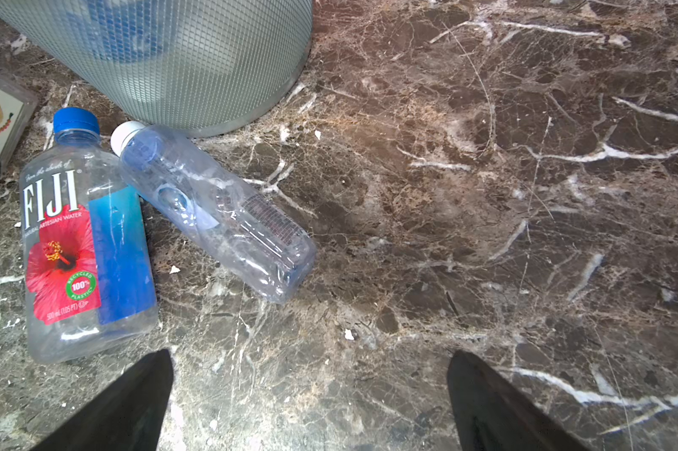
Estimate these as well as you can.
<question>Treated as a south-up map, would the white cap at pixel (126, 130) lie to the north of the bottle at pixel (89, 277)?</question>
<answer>no</answer>
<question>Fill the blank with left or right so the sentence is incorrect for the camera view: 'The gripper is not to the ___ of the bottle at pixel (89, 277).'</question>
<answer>right</answer>
